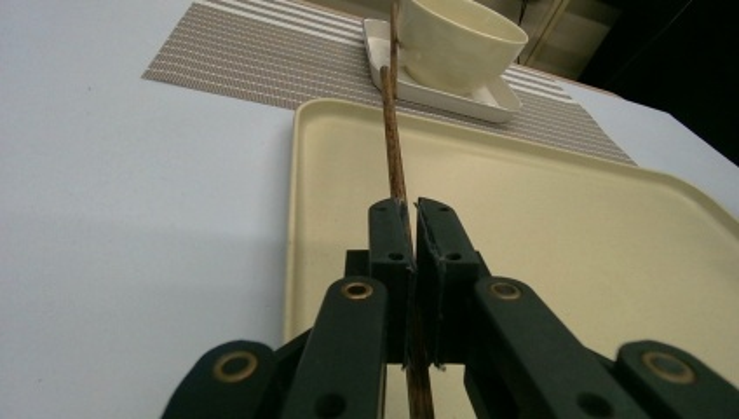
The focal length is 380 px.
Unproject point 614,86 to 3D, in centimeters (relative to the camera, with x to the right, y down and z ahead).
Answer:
(86.5, -43.6, 133.2)

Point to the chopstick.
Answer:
(396, 157)

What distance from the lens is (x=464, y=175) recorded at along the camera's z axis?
0.860 ft

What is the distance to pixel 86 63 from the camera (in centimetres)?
22.7

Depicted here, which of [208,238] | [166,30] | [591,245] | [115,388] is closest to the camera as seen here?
[115,388]

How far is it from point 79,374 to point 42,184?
90 millimetres

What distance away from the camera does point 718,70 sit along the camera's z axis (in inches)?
42.48

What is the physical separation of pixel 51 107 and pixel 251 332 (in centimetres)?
16.3

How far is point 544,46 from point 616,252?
1.593m

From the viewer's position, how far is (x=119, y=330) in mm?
126

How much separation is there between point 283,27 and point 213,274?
294mm

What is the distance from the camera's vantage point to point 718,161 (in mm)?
489

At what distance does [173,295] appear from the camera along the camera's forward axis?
0.462 ft

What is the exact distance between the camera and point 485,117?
0.341 meters

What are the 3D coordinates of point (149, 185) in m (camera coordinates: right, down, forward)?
(-0.103, -0.011, 0.174)

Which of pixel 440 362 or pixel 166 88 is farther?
pixel 166 88

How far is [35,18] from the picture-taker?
9.67 inches

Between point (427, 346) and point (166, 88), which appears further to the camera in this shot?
point (166, 88)
